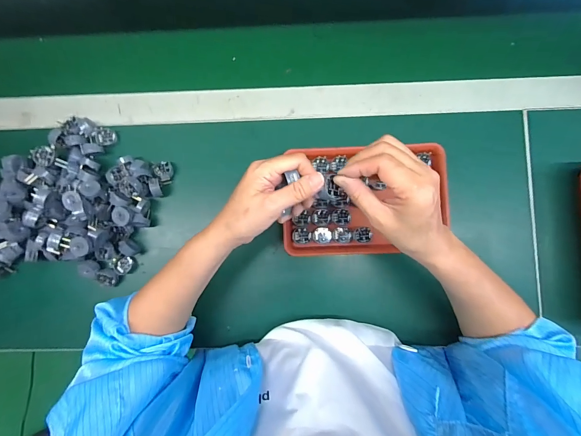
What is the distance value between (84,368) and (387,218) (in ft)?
1.193

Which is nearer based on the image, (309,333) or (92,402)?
(92,402)

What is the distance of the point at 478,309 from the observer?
1.086ft

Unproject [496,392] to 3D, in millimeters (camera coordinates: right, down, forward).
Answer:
(183, 154, 266)

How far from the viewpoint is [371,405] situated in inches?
10.77

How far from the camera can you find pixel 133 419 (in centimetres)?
27.1

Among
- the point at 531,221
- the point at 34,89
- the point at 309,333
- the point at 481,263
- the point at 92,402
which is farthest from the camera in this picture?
the point at 34,89

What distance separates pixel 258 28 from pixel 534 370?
67.2cm

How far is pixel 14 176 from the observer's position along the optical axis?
0.431m

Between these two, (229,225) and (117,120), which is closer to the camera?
(229,225)

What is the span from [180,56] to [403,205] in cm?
55.4

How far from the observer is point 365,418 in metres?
0.265

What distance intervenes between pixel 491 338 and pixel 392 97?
358 millimetres

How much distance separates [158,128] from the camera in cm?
48.0

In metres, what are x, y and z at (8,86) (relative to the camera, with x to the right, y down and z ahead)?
(-0.481, -0.225, 0.514)

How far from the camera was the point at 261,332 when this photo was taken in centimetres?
43.8

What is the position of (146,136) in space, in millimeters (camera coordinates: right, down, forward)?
(-229, -129, 480)

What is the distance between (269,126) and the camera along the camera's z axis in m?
0.508

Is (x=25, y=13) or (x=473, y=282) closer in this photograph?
(x=473, y=282)

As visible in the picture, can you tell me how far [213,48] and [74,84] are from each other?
0.269m

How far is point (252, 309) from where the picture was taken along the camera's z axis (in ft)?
1.462

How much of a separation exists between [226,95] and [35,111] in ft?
1.000

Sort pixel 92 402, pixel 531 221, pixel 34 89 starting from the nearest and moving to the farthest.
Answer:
1. pixel 92 402
2. pixel 531 221
3. pixel 34 89
